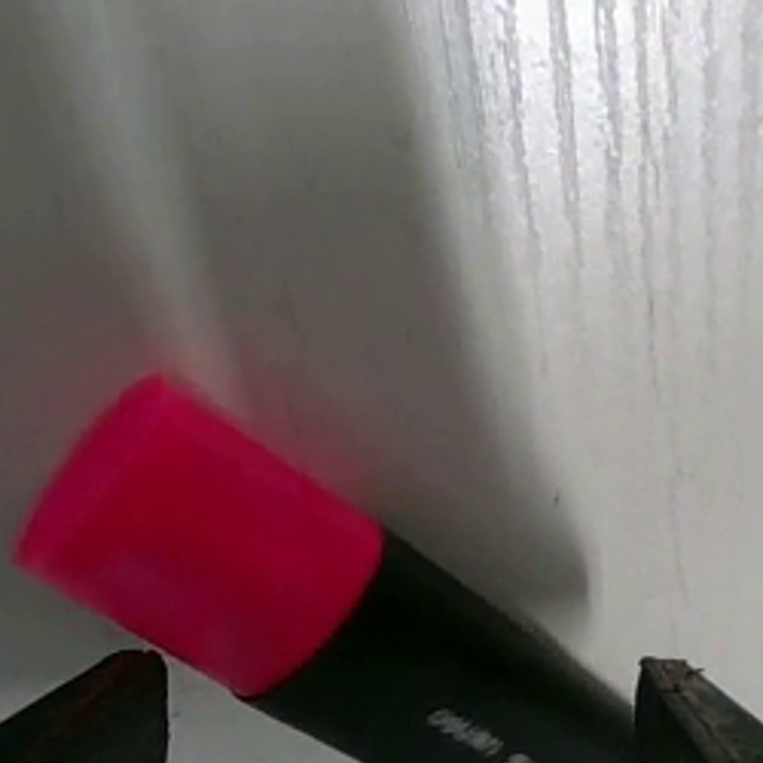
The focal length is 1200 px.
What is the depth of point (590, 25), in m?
0.12
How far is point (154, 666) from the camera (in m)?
0.14
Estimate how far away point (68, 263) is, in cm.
12.2
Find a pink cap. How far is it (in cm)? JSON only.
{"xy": [172, 520], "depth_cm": 12.7}
